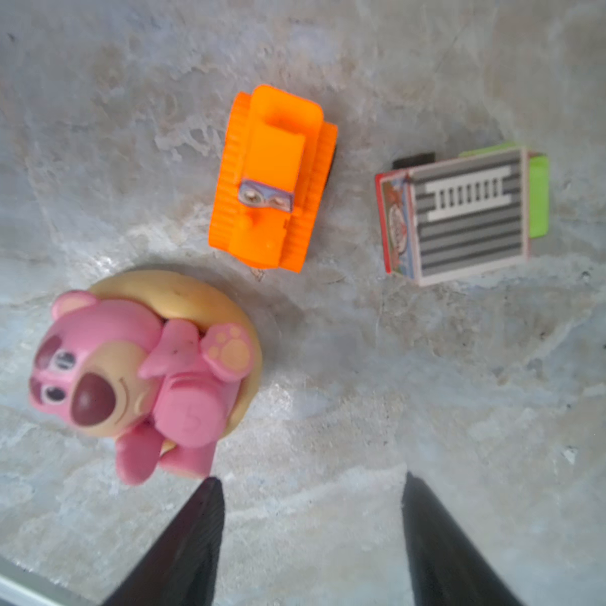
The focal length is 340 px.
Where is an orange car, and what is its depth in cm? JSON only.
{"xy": [279, 144], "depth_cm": 7.5}
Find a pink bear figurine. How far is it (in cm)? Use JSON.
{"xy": [141, 382], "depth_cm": 8.9}
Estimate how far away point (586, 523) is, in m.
0.160
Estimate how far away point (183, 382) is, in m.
0.092
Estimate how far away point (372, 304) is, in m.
0.123
